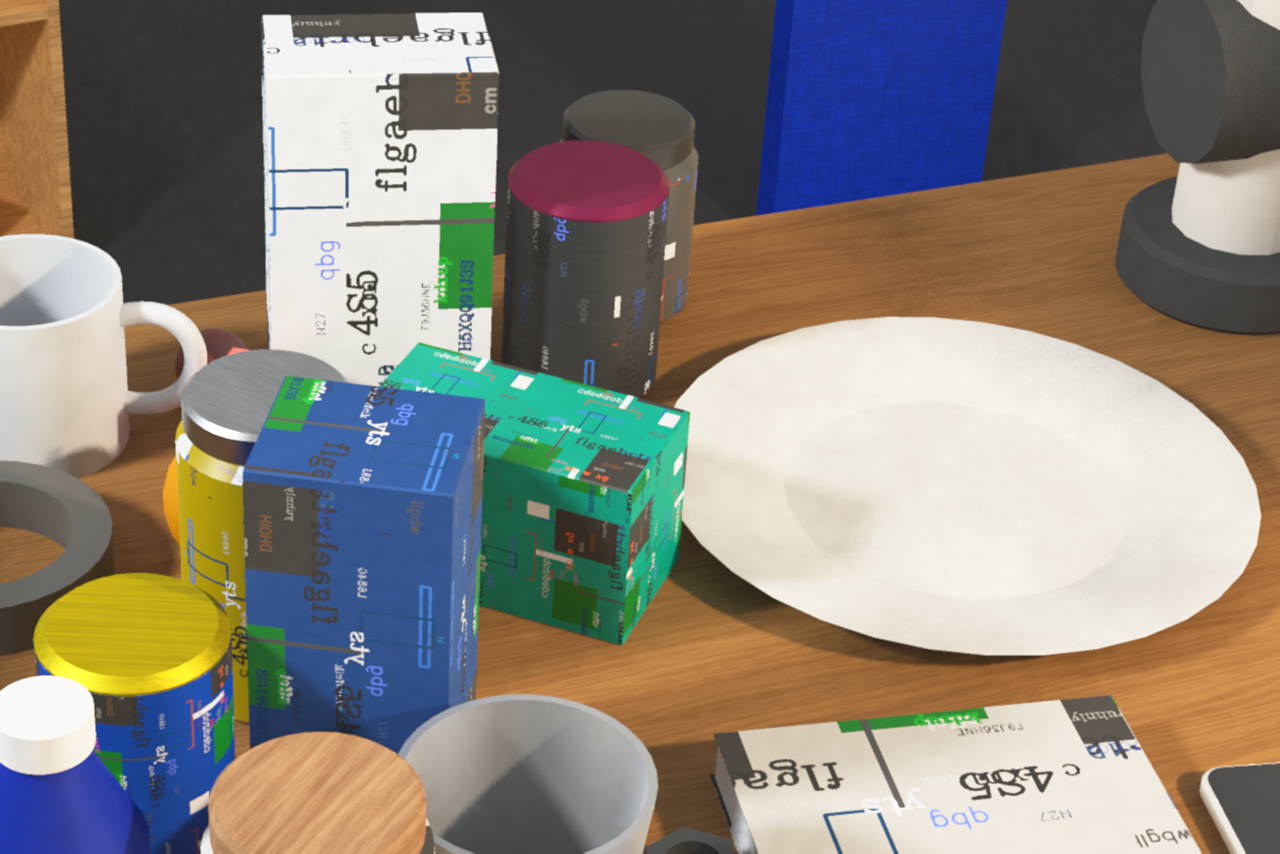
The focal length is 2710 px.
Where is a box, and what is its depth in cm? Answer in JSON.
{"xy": [362, 560], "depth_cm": 90.9}
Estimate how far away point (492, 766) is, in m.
0.936
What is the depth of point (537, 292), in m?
1.236
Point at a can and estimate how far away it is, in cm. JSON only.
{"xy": [585, 264], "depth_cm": 122.0}
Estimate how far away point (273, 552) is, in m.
0.912
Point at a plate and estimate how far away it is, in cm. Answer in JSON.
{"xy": [964, 486], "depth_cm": 123.0}
